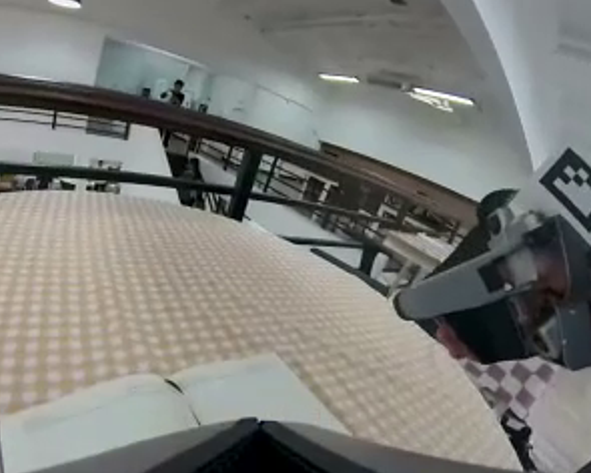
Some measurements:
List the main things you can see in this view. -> Checkered tablecloth, open book, dark railing, ceiling lights, grey gripper device, black-and-white marker, people in the background
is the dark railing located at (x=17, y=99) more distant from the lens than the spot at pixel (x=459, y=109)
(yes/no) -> No.
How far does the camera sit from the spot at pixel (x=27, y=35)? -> 13.1 feet.
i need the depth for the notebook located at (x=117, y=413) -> 0.6 feet.
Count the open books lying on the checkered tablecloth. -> One open book
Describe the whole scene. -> A table with a tan and white checkered cloth holds an open book with blank-looking pages, and a grey handheld device with a black-and-white square marker is at the right. Behind the table is a dark railing, with a large white-walled indoor space beyond it. A few people are visible in the background, and bright lights hang from the ceiling.
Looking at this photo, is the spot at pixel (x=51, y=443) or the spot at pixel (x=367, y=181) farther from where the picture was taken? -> The spot at pixel (x=367, y=181).
